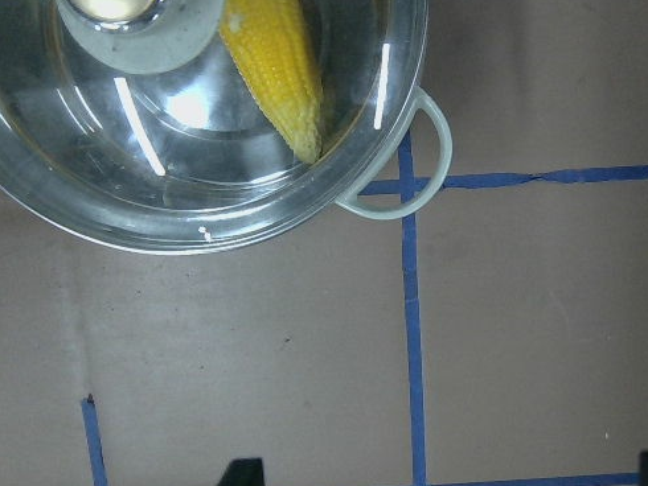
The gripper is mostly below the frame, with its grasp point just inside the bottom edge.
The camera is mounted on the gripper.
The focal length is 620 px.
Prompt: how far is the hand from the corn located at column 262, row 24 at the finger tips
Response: 25.0 centimetres

